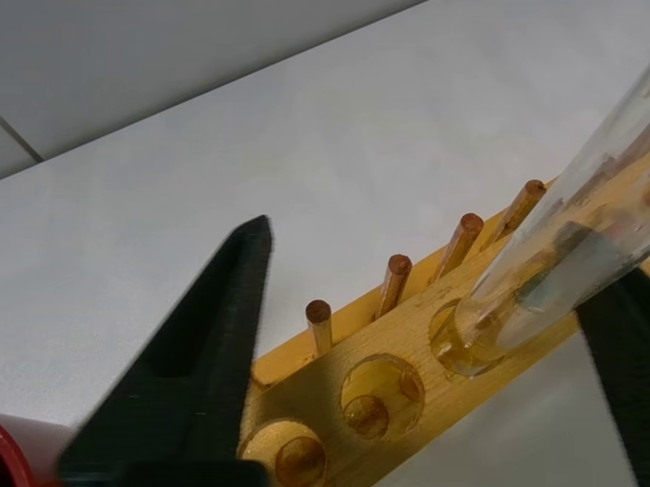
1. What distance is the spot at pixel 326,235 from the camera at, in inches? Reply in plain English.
In this image, the depth of the spot at pixel 326,235 is roughly 9.6 in.
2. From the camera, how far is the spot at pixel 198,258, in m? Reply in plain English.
From where the picture was taken, the spot at pixel 198,258 is about 0.242 m away.
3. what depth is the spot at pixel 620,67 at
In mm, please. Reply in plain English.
The z-distance from the camera to the spot at pixel 620,67 is 287 mm.
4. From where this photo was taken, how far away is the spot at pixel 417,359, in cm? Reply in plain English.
Relative to the camera, the spot at pixel 417,359 sits at a depth of 13.0 cm.
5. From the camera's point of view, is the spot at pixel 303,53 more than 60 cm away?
nope
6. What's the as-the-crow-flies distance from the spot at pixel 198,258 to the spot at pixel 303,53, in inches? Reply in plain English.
The real-world distance between the spot at pixel 198,258 and the spot at pixel 303,53 is approximately 5.7 in.
